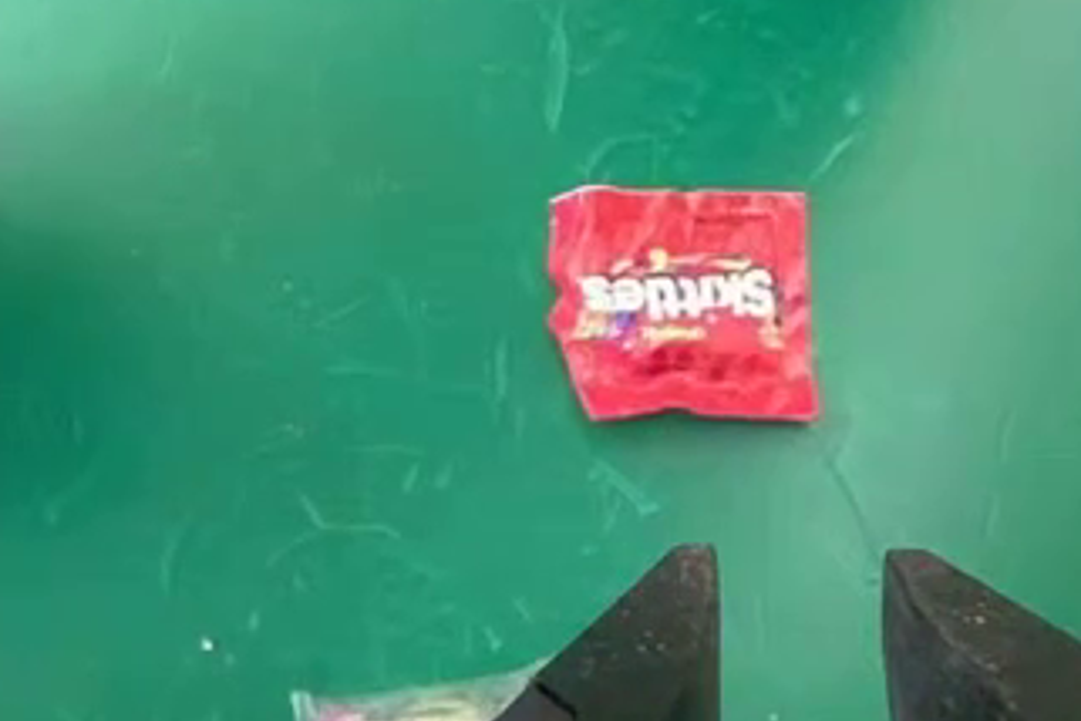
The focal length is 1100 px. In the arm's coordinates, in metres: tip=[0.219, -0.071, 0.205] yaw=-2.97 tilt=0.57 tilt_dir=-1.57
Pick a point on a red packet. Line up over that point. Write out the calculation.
Red packet: at (681, 298)
Where the gripper would land: (668, 627)
Error right in the picture ≈ 0.003 m
Error up in the picture ≈ 0.095 m
Picture right, in the arm's axes = (cos(yaw), sin(yaw)) = (cos(-2.97), sin(-2.97)) = (-0.985, -0.171)
Picture up, in the arm's axes = (-sin(yaw), cos(yaw)) = (0.171, -0.985)
Move = error right × picture right + error up × picture up = 0.003 × (-0.985, -0.171) + 0.095 × (0.171, -0.985) = (0.013, -0.094) m
New position = tip + move = (0.219, -0.071) + (0.013, -0.094) = (0.232, -0.165) m
Distance to move = √(0.013² + (-0.094)²) = 0.095 m
Lined up before the move (within 0.02 m)? 0.095 ≥ 0.02, so no
